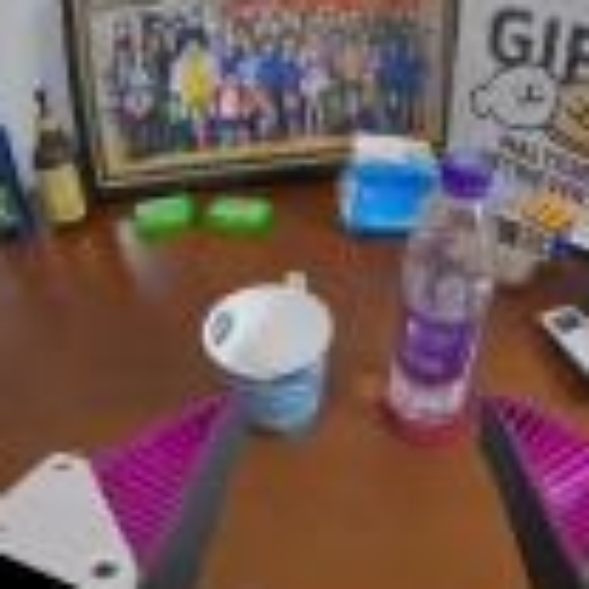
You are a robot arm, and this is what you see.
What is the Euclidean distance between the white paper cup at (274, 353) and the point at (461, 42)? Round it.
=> Somewhere around 0.46 m.
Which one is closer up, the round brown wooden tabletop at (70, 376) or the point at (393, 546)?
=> That's the point at (393, 546).
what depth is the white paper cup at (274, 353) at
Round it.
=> Around 0.43 m.
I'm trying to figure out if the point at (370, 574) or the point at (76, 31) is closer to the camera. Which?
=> the point at (370, 574)
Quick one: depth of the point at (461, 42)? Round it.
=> Close to 0.56 m.
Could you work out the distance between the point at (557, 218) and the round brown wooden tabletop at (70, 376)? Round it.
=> It's about 0.58 m.
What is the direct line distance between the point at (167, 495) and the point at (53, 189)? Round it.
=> The distance is about 0.64 m.
